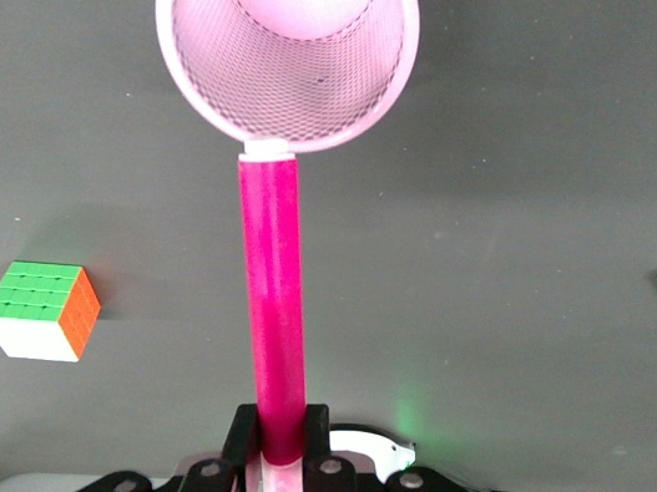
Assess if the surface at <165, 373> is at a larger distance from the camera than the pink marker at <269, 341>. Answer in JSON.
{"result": true}
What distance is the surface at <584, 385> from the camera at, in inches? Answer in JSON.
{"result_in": 20.5}
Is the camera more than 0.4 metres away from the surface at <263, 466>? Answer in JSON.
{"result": false}
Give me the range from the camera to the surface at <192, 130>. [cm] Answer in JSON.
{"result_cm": 30.7}
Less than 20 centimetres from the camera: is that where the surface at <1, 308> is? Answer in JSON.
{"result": false}
